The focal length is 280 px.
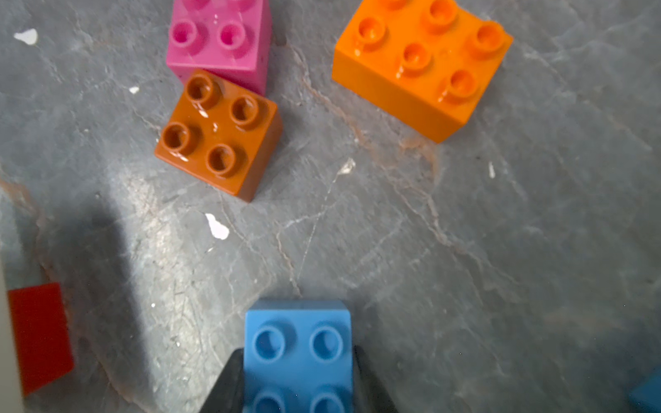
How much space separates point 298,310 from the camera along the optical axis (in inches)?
3.26

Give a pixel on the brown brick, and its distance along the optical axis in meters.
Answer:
[218, 134], 0.087 meters

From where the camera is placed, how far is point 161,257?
0.100 m

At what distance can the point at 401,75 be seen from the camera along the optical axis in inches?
3.65

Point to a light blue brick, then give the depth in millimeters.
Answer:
(297, 369), 80 millimeters

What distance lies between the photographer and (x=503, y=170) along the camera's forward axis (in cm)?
11.2

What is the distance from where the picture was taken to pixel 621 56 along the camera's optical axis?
0.391 feet

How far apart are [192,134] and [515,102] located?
0.118m

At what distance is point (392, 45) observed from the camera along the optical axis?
93mm

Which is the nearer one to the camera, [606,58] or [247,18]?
[247,18]

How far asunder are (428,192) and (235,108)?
2.92 inches

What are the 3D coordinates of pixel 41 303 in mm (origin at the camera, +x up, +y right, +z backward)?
(-33, -104, -88)

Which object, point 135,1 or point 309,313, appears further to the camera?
point 135,1

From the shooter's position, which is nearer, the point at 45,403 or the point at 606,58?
the point at 45,403

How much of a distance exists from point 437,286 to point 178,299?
95 millimetres

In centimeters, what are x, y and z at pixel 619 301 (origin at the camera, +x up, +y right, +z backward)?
(-3.0, 9.8, -11.0)

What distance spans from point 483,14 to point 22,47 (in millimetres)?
194

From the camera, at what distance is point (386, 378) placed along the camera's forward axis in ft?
0.334

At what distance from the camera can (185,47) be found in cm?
8.5

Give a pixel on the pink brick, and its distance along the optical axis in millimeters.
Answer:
[218, 24], 90 millimeters
